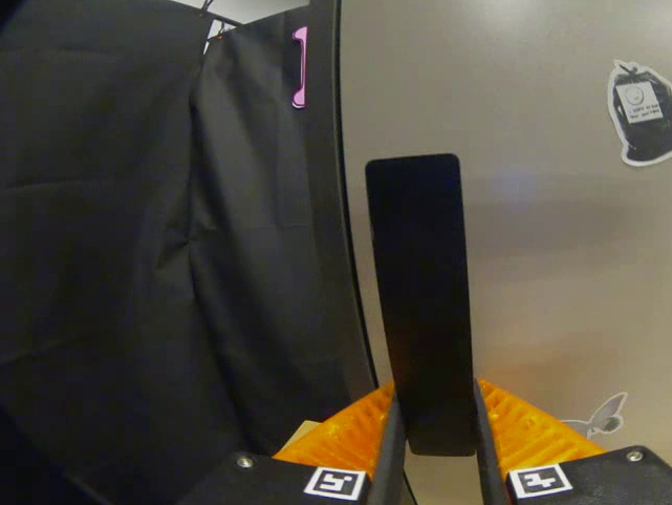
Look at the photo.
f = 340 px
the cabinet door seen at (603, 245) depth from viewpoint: 12.0 centimeters
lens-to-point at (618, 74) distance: 9.9 centimeters
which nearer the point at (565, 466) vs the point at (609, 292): The point at (565, 466)
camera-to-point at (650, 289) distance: 11.4 centimeters
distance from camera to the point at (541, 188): 12.6 centimeters
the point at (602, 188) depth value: 11.5 centimeters
